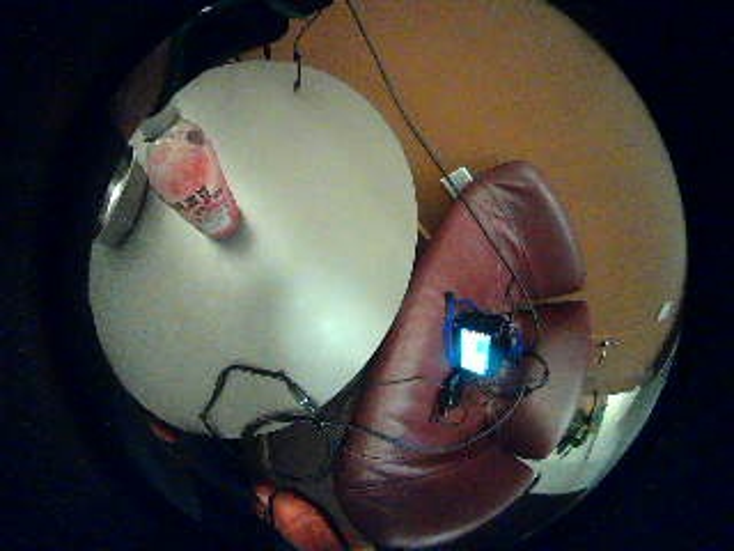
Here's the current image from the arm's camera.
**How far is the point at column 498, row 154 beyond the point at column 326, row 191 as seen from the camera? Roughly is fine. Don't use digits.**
eighteen centimetres

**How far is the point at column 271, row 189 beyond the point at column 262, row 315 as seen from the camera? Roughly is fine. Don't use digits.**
four centimetres

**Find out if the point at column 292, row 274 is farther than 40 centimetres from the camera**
no

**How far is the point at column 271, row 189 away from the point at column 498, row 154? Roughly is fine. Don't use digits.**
seventy-one centimetres

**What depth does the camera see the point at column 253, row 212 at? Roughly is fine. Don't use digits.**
twenty-four centimetres

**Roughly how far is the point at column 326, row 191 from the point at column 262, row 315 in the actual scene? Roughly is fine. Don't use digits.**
twenty-three centimetres

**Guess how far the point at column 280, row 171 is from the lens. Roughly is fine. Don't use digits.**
twenty-seven centimetres

